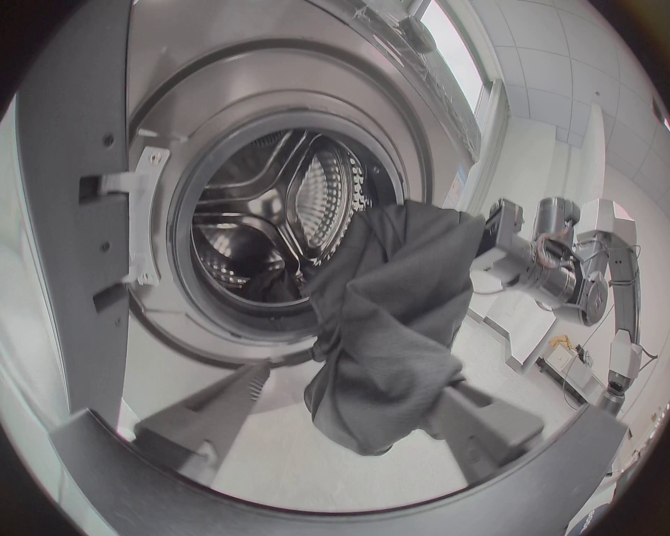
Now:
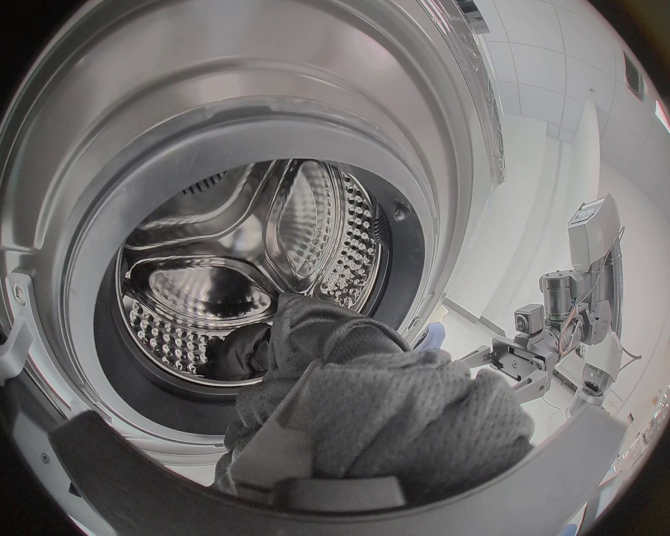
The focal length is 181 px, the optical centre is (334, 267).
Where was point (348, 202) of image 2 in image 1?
[353, 185]
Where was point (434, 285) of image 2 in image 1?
hidden
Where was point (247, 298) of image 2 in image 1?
[266, 259]
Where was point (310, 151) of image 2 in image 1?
[323, 124]
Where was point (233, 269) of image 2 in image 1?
[261, 230]
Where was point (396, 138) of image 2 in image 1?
[366, 122]
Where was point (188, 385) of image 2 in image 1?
[219, 289]
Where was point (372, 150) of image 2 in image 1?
[351, 126]
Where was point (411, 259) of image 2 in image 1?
[389, 204]
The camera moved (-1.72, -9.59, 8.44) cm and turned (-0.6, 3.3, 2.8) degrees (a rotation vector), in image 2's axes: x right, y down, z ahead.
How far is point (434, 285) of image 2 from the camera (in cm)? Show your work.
Match in image 1: hidden, so can't triangulate
Depth ≈ 24.9 cm
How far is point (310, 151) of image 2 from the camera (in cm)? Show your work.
Match in image 1: (323, 124)
Lens distortion: too large to triangulate
Depth ≈ 6.3 cm
